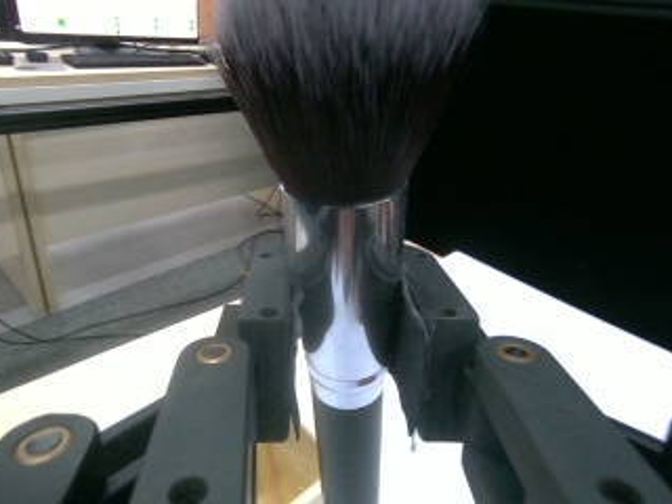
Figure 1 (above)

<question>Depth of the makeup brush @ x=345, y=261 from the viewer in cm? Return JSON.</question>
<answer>{"answer_cm": 8.0}</answer>
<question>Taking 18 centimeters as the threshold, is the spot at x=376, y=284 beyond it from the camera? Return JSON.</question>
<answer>{"answer": false}</answer>
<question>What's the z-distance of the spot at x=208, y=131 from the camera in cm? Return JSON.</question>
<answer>{"answer_cm": 157.6}</answer>
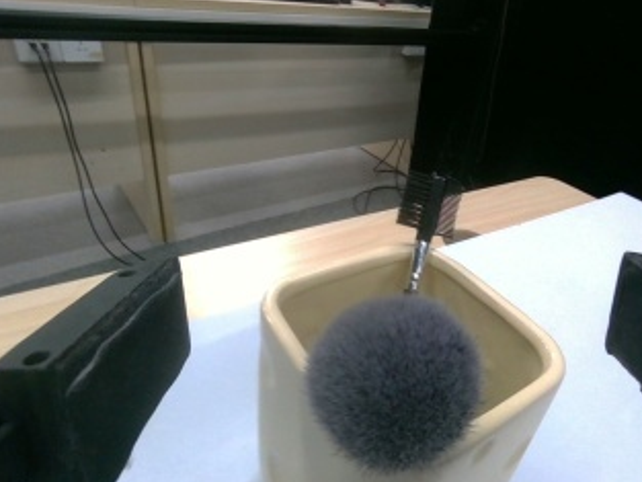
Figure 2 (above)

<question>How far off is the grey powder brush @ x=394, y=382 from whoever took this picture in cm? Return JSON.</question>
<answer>{"answer_cm": 7.5}</answer>
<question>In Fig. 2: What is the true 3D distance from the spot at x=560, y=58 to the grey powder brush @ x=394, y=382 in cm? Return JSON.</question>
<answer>{"answer_cm": 126.5}</answer>
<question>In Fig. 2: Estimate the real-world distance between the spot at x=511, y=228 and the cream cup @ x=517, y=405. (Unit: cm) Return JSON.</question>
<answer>{"answer_cm": 33.7}</answer>
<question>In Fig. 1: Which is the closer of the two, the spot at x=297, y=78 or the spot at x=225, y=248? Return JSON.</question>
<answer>{"answer": "spot at x=297, y=78"}</answer>
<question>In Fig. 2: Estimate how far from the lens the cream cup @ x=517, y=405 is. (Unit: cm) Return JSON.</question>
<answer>{"answer_cm": 11.9}</answer>
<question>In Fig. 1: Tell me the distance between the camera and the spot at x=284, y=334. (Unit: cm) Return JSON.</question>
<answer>{"answer_cm": 7.6}</answer>
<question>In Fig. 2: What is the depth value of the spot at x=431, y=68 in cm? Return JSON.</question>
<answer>{"answer_cm": 121.9}</answer>
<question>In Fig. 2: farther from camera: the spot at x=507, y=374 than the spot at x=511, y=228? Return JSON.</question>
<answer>{"answer": false}</answer>
